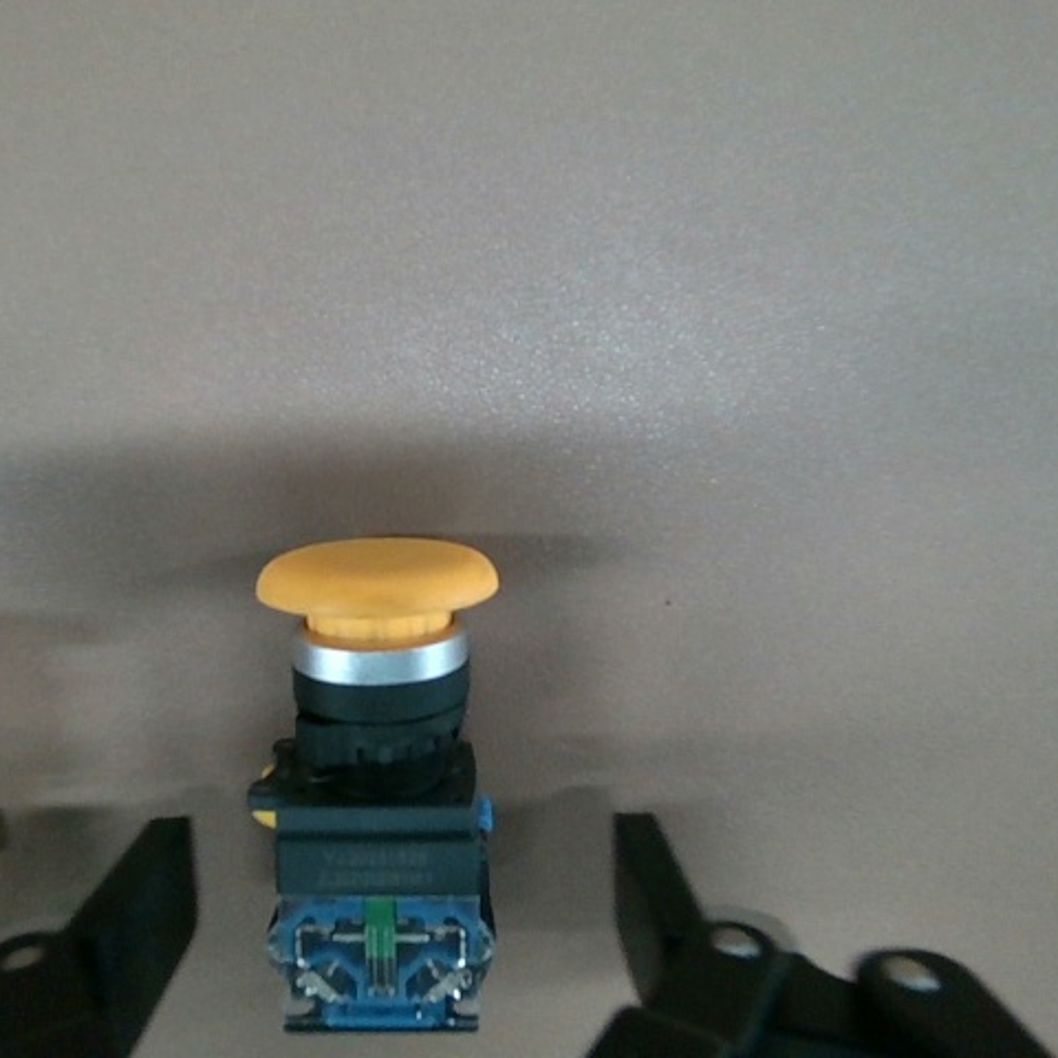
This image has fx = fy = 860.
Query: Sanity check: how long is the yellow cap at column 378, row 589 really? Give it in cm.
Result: 3.9 centimeters
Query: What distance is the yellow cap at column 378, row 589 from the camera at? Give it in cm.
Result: 13.5 centimeters
